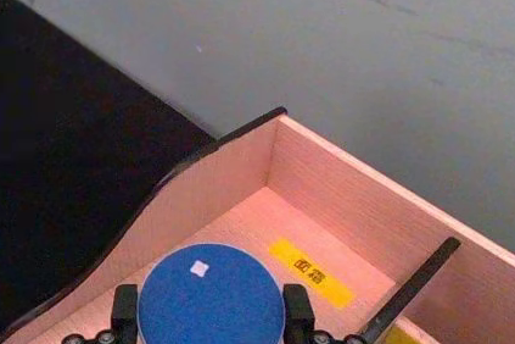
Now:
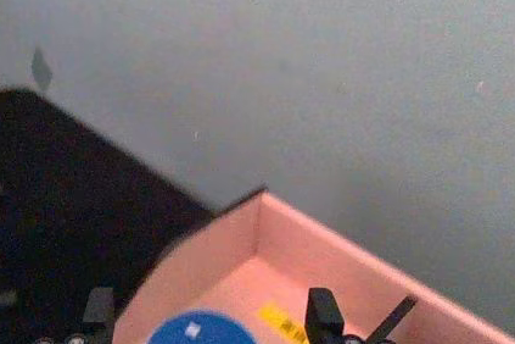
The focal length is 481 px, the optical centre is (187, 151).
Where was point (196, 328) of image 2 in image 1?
[203, 268]
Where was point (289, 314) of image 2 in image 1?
[306, 252]
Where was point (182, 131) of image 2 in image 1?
[180, 45]
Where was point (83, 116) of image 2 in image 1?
[68, 27]
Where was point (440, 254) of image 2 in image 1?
[470, 192]
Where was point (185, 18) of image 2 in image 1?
out of view
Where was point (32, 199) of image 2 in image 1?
[10, 115]
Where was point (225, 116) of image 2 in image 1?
[233, 28]
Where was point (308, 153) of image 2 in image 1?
[328, 73]
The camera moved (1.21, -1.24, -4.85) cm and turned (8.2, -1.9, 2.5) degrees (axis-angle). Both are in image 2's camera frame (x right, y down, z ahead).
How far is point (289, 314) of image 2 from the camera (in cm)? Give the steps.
In image 1: (306, 252)
Lens distortion: small
Corrected for the turn = (306, 252) rotated by (-8.2, 1.9, -2.5) degrees = (334, 322)
Disparity in x = 334 − 289 = 45 px
Pixels from centre = 334 − 187 = 147 px
Depth = (focal length × move right − pixels from centre × move ahead) ÷ disparity = (481 × 1.21 − 147 × (-4.85)) ÷ 45 = (582.01 − (-712.95)) ÷ 45 = 1294.96 ÷ 45 = 28.8 cm
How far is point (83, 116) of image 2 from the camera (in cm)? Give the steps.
In image 1: (68, 27)
Lens distortion: small
Corrected for the turn = (68, 27) rotated by (-8.2, 1.9, -2.5) degrees = (84, 104)
Disparity in y = 104 − 116 = -12 px
Pixels from centre = 104 − 151 = -47 px
Depth = (focal length × move down − pixels from centre × move ahead) ÷ disparity = (481 × (-1.24) − (-47) × (-4.85)) ÷ (-12) = (-596.44 − 227.95) ÷ (-12) = -824.39 ÷ (-12) = 68.7 cm
